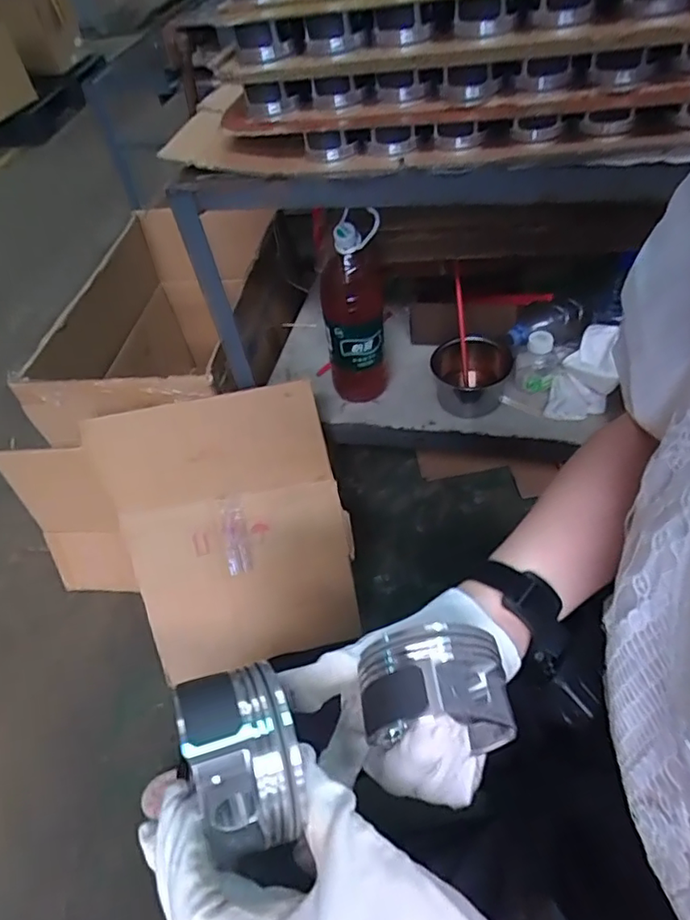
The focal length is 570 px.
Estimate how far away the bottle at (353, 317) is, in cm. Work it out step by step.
Edges: (347, 208), (357, 402)
True size ≈ 33.5 cm
Apparent size = √((357 − 347)² + (402 − 208)²) = 194 px
Depth = focal length × true size ÷ apparent size = 570 × 33.5 ÷ 194 = 98.4 cm
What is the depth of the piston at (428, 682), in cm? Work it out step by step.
Edges: (359, 689), (507, 690)
True size ≈ 7.5 cm
Apparent size = √((507 − 359)² + (690 − 689)²) = 148 px
Depth = focal length × true size ÷ apparent size = 570 × 7.5 ÷ 148 = 28.9 cm
